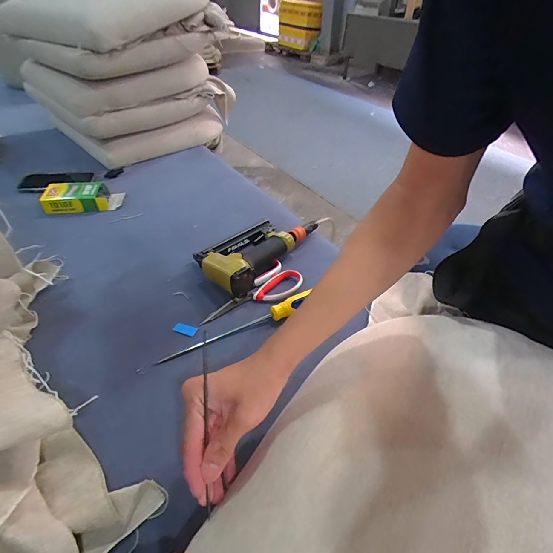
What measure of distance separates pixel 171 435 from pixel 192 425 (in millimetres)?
114

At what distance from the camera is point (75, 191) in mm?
771

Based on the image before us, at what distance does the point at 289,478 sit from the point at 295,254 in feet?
1.372

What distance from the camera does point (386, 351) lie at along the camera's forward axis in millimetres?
414

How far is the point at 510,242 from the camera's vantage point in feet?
1.438

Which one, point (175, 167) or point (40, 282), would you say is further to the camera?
point (175, 167)

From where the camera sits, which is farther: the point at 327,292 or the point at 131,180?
the point at 131,180

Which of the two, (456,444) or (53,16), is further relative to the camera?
(53,16)

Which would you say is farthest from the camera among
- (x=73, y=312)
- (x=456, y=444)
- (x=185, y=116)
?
(x=185, y=116)

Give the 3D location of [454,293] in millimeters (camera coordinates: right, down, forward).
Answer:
(271, 26, 518)

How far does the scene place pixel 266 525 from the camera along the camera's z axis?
0.937 ft

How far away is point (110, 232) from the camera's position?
2.293ft

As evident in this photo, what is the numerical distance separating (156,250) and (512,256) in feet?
1.923

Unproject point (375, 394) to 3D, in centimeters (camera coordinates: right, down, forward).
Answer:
(10.8, 12.9, 37.1)

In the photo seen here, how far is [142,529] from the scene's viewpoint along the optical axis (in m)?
0.330

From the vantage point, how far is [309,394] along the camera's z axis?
378mm

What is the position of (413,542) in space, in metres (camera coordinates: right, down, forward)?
(0.109, 0.214, 0.273)

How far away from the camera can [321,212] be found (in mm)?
2281

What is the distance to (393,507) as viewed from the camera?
29.1 cm

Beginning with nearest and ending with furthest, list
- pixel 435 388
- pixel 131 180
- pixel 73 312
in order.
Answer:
pixel 435 388 → pixel 73 312 → pixel 131 180

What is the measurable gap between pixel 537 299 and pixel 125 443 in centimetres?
53.5

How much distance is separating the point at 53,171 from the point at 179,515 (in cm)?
88.9
